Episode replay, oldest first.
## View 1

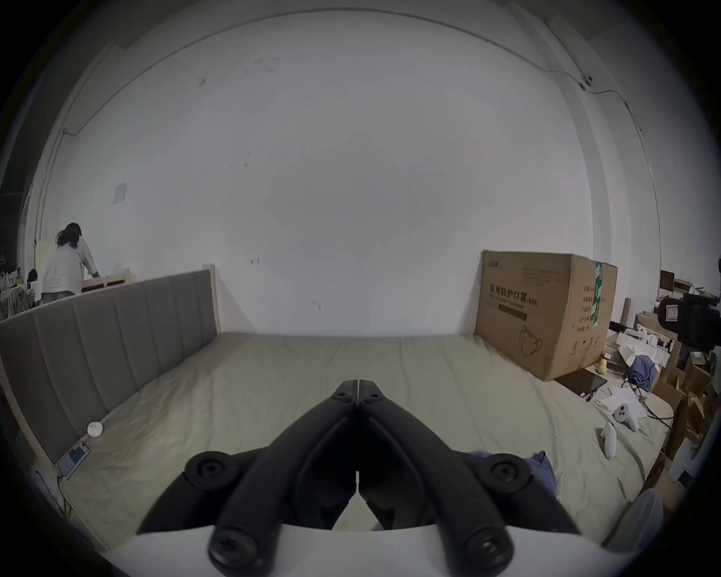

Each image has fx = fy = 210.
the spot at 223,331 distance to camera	109 cm
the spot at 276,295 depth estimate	108 cm
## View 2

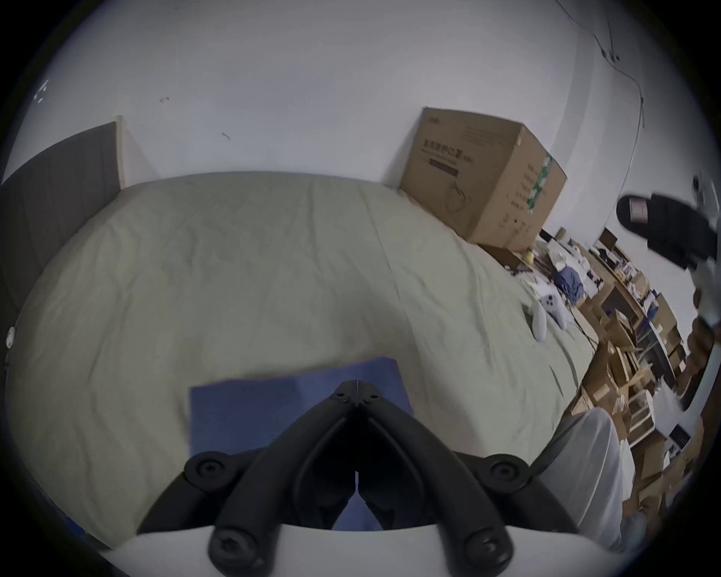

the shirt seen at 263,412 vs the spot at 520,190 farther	the spot at 520,190
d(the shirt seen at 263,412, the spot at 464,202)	88 cm
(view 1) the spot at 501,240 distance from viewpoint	110 cm
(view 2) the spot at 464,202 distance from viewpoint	73 cm
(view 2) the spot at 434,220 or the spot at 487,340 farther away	the spot at 434,220
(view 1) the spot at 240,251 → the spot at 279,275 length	26 cm
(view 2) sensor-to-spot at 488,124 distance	55 cm
